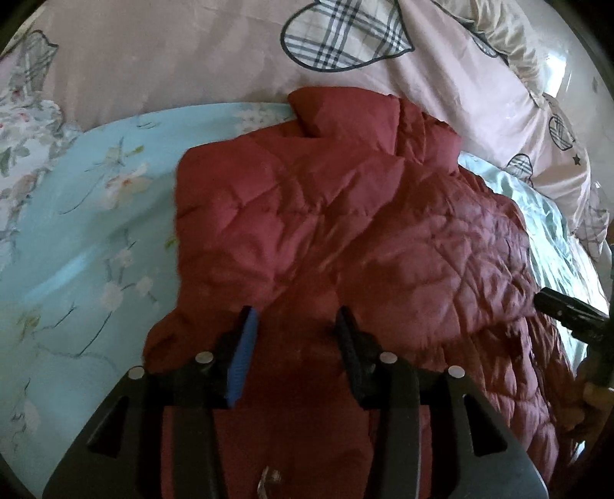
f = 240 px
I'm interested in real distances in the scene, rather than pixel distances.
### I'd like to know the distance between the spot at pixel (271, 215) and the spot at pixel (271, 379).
3.7 inches.

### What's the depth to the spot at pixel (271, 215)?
5.7 inches.

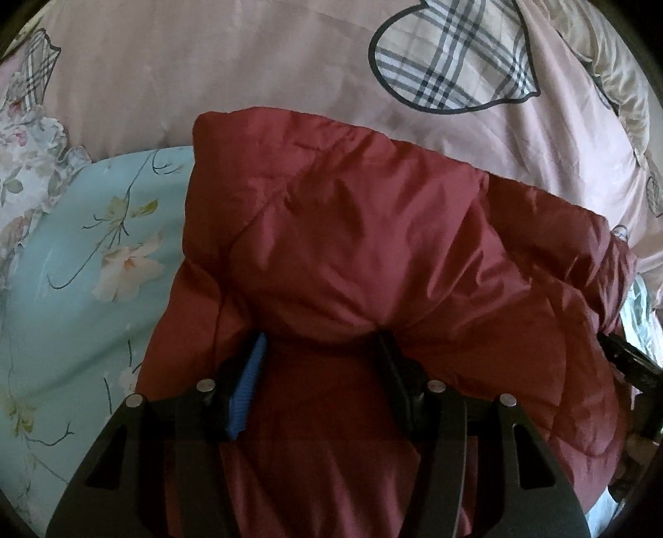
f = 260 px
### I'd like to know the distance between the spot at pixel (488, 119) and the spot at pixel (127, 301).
14.5 inches.

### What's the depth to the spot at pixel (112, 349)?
5.3 inches.

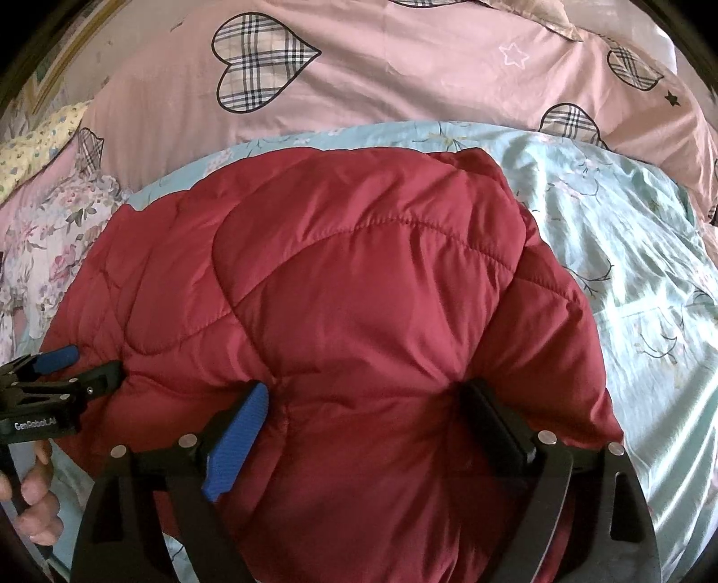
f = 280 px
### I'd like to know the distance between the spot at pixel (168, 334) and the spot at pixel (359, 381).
3.9 inches.

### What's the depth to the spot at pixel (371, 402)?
4.1 inches.

